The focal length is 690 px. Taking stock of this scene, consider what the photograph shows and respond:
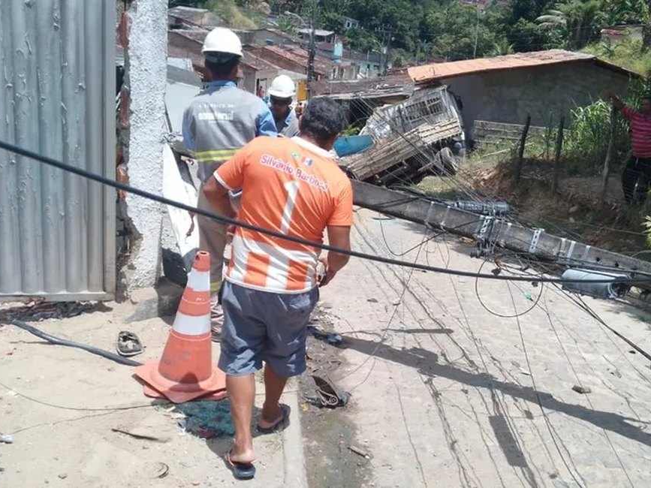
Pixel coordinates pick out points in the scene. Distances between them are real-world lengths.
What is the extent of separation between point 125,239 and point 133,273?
0.96 feet

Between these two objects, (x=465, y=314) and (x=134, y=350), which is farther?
(x=465, y=314)

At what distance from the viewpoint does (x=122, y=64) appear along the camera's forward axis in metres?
5.36

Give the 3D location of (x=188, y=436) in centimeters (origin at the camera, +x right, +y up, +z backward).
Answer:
(-77, -108, -387)

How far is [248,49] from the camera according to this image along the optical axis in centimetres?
4358

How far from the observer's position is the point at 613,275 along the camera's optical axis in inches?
168

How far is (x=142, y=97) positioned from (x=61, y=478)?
116 inches

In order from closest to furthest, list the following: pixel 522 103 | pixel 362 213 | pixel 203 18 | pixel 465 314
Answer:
pixel 465 314 → pixel 362 213 → pixel 522 103 → pixel 203 18

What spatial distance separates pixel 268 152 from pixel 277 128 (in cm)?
225

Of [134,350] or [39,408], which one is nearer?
[39,408]

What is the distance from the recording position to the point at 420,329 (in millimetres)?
6409

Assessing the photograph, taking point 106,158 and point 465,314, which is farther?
point 465,314

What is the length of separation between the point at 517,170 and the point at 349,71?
36.5 m

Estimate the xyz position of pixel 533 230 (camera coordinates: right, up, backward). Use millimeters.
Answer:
(1509, 95, -4947)

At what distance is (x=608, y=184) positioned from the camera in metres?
12.8

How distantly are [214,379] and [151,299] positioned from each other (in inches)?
50.2

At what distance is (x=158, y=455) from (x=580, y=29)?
38754 millimetres

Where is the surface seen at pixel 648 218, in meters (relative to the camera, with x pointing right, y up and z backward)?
(4.39, 0.34, -9.23)

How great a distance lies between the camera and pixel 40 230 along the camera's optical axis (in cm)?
490

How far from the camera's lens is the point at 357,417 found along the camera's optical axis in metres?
4.64

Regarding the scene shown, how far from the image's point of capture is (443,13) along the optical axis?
7339 centimetres

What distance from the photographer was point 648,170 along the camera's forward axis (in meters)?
11.1

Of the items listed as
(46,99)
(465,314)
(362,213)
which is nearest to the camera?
(46,99)
